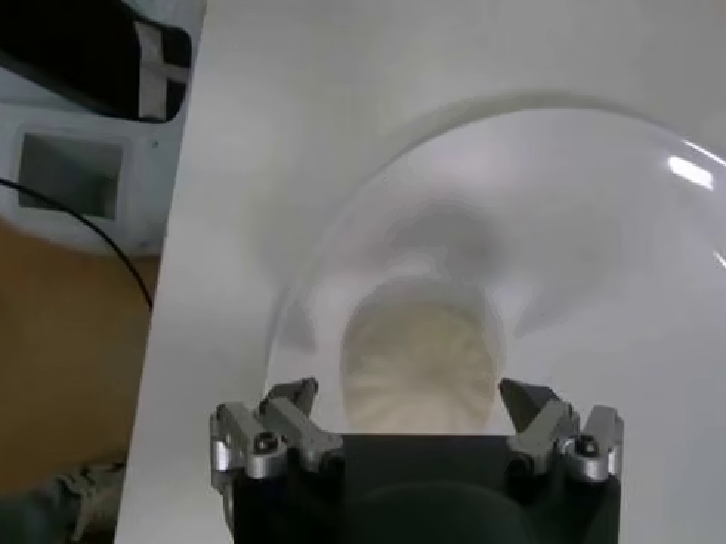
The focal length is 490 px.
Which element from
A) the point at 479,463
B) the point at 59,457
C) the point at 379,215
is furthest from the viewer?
the point at 59,457

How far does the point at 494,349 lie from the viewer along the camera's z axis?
27.0 cm

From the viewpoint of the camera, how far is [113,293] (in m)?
1.080

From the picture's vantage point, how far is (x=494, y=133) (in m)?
0.264

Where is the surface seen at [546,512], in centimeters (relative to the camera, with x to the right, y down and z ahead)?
(5.0, 6.5, 12.9)

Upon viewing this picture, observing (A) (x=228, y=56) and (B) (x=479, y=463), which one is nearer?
(B) (x=479, y=463)

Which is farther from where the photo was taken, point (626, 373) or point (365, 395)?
point (626, 373)

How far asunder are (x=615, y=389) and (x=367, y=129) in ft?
0.673

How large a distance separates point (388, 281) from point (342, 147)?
0.279ft

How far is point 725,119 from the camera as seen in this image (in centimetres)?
28.5

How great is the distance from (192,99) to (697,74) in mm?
305

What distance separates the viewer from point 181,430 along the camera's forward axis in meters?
0.271

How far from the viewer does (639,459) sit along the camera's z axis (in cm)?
26.1

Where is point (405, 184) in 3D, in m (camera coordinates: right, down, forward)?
(0.023, -0.047, 0.263)

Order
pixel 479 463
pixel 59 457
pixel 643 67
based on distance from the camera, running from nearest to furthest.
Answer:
pixel 479 463
pixel 643 67
pixel 59 457

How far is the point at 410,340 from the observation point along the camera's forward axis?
22.7 centimetres

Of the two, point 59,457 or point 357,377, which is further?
point 59,457

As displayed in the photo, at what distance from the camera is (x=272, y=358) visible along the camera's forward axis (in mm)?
255

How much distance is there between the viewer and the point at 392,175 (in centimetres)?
26.1

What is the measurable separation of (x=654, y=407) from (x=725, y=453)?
4.6cm

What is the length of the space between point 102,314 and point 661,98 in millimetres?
1100

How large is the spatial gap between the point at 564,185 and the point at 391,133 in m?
0.103

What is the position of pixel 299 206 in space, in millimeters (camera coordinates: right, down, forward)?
(-36, -38, 285)
